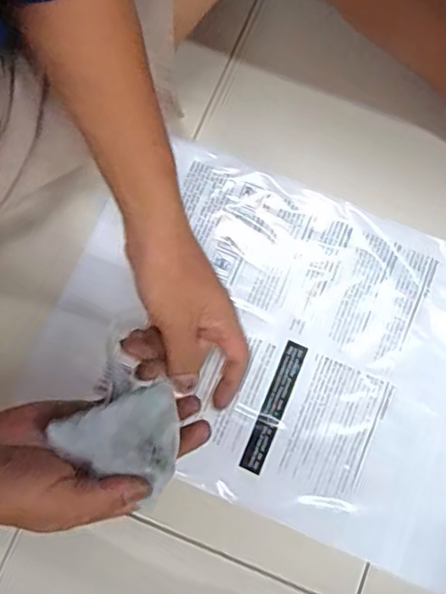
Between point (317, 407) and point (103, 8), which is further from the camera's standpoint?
point (317, 407)

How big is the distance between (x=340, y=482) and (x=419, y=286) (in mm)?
195

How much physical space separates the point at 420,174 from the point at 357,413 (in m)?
0.251

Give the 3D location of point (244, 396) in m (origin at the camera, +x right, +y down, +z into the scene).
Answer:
(0.022, 0.088, 0.537)

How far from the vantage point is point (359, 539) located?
0.525 meters

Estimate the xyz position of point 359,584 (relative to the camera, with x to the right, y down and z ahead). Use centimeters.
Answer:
(12.5, 25.3, 53.7)

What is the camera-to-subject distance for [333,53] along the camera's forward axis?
53.1cm

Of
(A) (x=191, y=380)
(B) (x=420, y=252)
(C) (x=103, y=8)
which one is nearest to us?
(C) (x=103, y=8)

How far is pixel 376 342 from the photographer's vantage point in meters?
0.536

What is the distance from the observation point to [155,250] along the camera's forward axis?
1.257 feet

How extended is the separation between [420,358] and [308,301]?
120mm

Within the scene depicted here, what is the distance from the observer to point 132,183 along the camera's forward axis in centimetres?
37.7

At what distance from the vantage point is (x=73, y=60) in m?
0.352

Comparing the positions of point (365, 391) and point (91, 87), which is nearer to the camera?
point (91, 87)

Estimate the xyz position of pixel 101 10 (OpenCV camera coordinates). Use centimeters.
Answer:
(-8.0, -18.7, 34.4)

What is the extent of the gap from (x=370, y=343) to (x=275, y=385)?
10.0 centimetres

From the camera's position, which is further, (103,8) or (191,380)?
(191,380)

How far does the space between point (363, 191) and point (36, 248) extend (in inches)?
13.46

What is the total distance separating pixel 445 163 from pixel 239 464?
35.7 cm

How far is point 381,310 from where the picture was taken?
536 mm

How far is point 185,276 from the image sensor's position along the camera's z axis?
38.4 cm

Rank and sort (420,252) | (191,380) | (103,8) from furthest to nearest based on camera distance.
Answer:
(420,252)
(191,380)
(103,8)

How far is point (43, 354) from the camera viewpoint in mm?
550
